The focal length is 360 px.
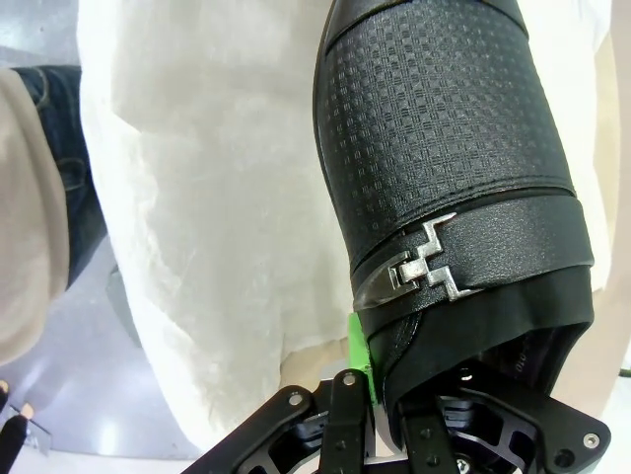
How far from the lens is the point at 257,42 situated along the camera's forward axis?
0.227 metres

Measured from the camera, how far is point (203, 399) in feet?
0.665

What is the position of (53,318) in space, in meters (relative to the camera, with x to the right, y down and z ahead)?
(-1.166, 0.334, 1.259)

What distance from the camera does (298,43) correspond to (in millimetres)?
244

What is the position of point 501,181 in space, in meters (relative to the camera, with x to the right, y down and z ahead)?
(0.052, -0.017, 0.091)

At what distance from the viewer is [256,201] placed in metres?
0.276

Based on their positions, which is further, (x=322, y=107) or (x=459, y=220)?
(x=322, y=107)

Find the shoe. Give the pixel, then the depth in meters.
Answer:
(444, 148), 0.097 meters

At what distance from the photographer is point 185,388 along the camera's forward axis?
0.642ft

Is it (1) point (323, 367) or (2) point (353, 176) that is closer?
(2) point (353, 176)

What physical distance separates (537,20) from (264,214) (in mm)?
293

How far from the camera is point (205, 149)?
8.06 inches

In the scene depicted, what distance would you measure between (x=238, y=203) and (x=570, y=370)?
0.498 metres

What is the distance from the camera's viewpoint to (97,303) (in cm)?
125.0

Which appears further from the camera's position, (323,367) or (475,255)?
(323,367)

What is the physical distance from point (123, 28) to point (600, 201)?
43.1 centimetres

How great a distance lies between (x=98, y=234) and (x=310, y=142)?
1.137 ft

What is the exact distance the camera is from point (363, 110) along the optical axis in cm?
11.1
